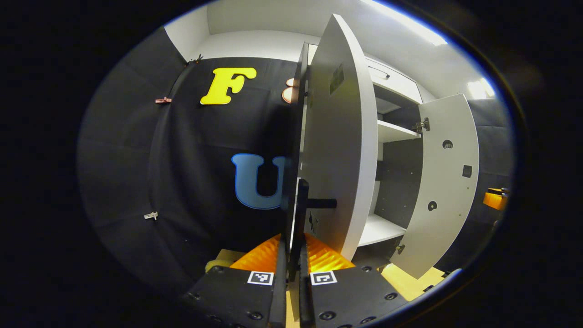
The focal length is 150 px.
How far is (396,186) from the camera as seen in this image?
55.8cm

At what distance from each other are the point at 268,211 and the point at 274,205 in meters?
0.05

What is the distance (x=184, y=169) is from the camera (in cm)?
61.9

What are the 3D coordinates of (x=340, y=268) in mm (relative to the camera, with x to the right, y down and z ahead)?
(32, 74, 67)

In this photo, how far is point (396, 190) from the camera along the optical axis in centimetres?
55.7

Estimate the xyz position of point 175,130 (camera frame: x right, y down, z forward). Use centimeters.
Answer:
(-62.5, -22.5, 58.9)

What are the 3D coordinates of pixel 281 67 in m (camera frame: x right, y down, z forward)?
(-0.056, -0.687, 0.700)

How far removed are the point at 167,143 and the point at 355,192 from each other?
87.9cm

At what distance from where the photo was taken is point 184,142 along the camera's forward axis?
0.61m

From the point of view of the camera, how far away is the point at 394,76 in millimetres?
360

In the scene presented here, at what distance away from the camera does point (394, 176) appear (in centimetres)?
58.2

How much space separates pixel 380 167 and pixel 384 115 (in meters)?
0.34

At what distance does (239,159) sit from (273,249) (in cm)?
63.4

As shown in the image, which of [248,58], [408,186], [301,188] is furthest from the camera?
[248,58]

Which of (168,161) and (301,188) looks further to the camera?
(168,161)

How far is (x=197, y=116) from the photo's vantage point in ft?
2.04

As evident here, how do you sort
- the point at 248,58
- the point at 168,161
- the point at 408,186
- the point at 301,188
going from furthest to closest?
the point at 248,58, the point at 168,161, the point at 408,186, the point at 301,188

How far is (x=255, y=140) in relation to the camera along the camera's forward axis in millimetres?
685

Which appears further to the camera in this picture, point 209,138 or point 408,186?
point 209,138

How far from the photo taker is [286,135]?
2.315 ft

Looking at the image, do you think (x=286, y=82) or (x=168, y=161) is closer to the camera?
(x=168, y=161)

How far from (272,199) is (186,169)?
49.2cm

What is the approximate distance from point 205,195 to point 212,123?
42.4 centimetres
